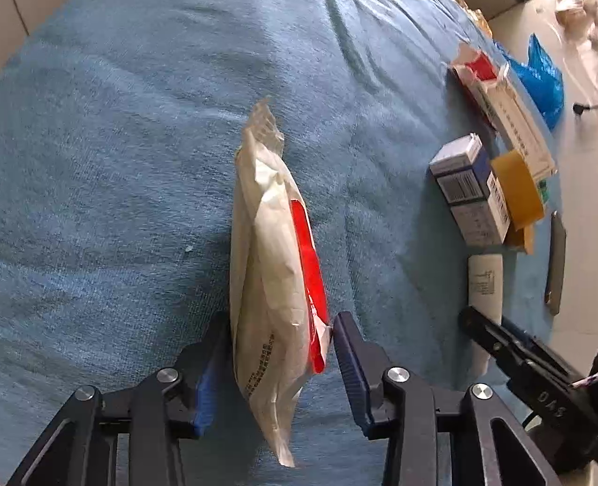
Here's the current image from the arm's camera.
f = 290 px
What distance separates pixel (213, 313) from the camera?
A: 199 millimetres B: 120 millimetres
B
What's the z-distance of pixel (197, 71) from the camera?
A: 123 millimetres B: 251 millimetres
A
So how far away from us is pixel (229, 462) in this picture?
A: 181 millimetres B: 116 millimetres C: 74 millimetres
B
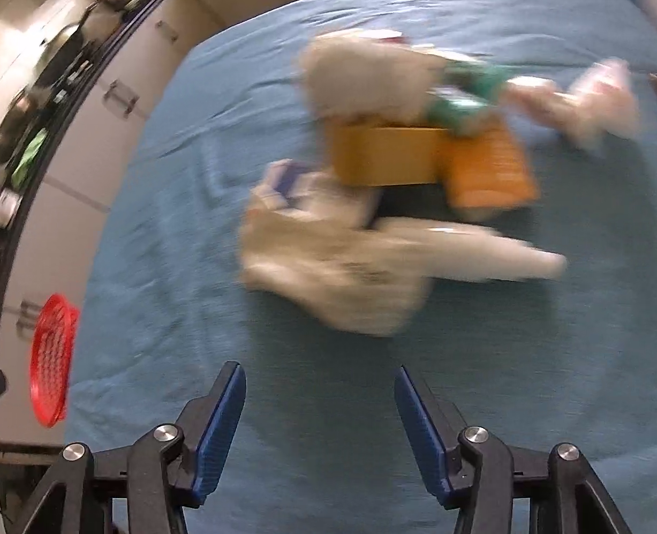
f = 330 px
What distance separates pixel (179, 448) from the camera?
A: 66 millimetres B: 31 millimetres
A
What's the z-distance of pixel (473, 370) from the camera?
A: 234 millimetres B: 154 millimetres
B
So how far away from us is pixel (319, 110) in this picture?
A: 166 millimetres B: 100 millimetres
A
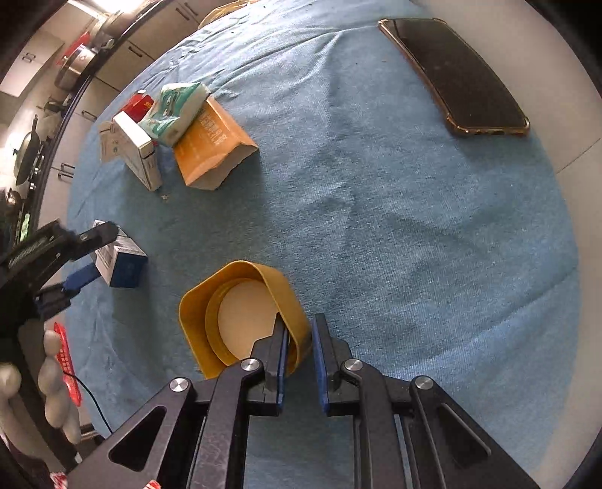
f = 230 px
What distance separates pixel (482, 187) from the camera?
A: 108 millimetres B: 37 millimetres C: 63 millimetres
A
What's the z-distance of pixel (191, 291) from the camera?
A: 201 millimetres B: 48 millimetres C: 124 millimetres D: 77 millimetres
C
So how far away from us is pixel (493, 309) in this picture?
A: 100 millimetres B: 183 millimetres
A
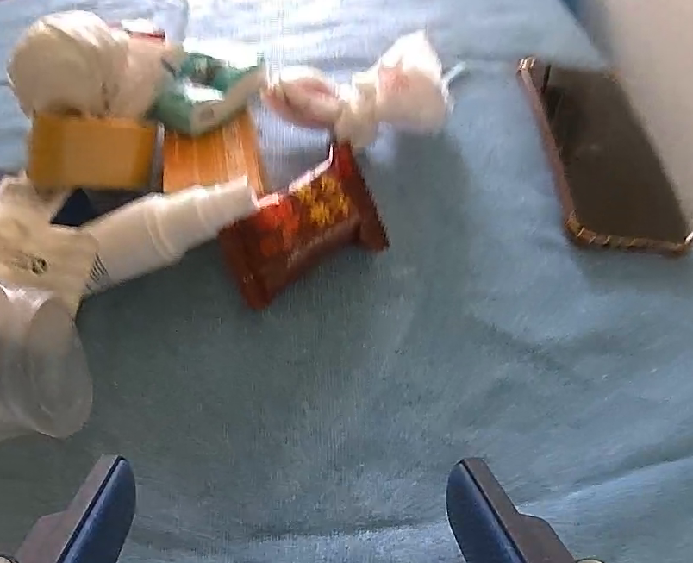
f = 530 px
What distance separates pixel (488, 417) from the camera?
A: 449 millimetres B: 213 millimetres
B
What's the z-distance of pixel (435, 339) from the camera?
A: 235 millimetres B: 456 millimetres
A
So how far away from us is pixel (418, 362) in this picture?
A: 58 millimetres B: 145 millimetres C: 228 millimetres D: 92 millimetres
C
